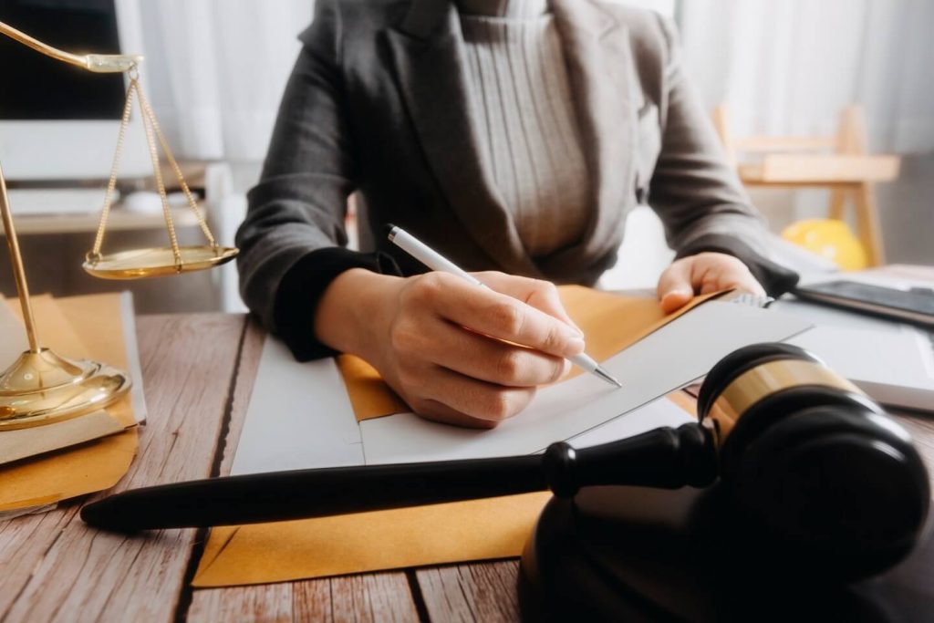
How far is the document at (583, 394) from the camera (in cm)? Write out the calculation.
Edges: (367, 463), (793, 315)
Real size: about 26.0 cm
Size in the image = sqrt((793 - 367)^2 + (463 - 315)^2) = 451 px
Focal length: about 620 px
Depth = focal length * real size / size in the image = 620 * 26.0 / 451 = 35.7 cm
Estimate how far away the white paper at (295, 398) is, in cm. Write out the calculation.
Edges: (269, 338), (269, 472)
Real size: about 8.2 cm
Size in the image = 472 - 338 = 134 px
Depth = focal length * real size / size in the image = 620 * 8.2 / 134 = 37.9 cm
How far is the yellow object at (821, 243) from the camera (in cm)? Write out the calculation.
Edges: (790, 224), (867, 266)
Real size: about 24.2 cm
Size in the image = sqrt((867 - 790)^2 + (266 - 224)^2) = 88 px
Depth = focal length * real size / size in the image = 620 * 24.2 / 88 = 170.5 cm
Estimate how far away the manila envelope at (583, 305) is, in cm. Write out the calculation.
Edges: (346, 392), (729, 293)
Real size: about 31.0 cm
Size in the image = sqrt((729 - 346)^2 + (392 - 293)^2) = 396 px
Depth = focal length * real size / size in the image = 620 * 31.0 / 396 = 48.5 cm
